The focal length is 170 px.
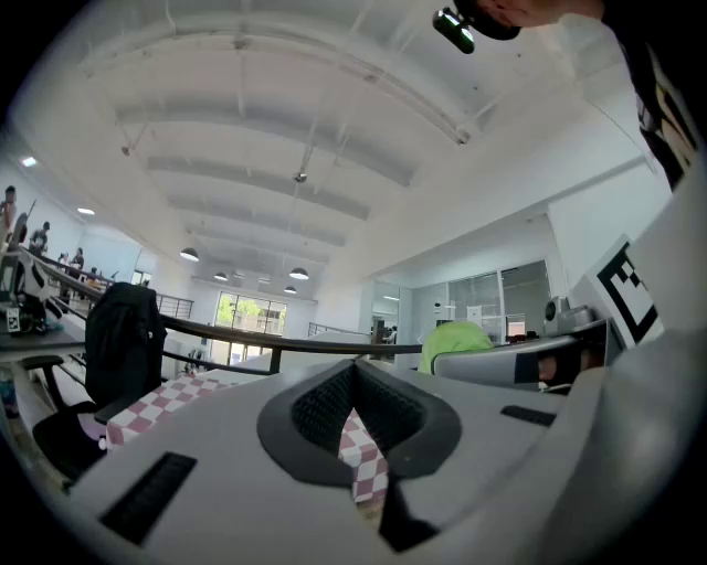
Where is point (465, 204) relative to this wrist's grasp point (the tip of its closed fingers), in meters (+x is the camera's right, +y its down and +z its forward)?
(1.250, -0.905, 1.448)

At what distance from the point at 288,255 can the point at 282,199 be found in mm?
2410

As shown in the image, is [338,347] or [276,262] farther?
[276,262]

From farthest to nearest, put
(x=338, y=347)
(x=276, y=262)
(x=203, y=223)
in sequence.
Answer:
(x=276, y=262)
(x=203, y=223)
(x=338, y=347)

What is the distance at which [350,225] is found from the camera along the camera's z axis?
436.7 centimetres

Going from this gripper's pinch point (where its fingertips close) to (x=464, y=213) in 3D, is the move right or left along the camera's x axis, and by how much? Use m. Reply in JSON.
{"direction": "right", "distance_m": 1.225}

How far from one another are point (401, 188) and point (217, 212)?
4772 mm

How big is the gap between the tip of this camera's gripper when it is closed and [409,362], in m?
4.721

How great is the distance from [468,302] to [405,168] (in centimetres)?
302.5

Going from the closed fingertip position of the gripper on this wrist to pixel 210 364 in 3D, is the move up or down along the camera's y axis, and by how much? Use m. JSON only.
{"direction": "down", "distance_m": 0.445}

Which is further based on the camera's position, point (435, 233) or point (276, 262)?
point (276, 262)

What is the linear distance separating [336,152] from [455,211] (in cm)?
189.8

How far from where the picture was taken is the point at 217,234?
4.485 meters

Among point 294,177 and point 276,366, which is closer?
point 276,366

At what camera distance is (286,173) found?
288.3cm

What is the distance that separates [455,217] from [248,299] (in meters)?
6.778

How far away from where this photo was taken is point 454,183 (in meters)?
1.726

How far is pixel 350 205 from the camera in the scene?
3742 millimetres

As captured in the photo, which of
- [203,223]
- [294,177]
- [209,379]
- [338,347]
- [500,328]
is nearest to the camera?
[209,379]

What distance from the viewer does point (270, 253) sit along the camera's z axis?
5.735 m

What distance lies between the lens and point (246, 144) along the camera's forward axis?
2.100 metres

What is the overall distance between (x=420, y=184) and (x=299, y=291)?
5.612 meters

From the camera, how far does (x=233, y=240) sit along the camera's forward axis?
4.784 meters

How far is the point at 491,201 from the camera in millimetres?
1272

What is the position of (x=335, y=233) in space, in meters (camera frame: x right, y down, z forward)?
(-0.516, -1.422, 4.850)

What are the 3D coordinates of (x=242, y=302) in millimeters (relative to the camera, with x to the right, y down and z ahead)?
(-4212, 844, 5696)

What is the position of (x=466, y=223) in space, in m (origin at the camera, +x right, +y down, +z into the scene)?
(1.218, -0.616, 1.529)
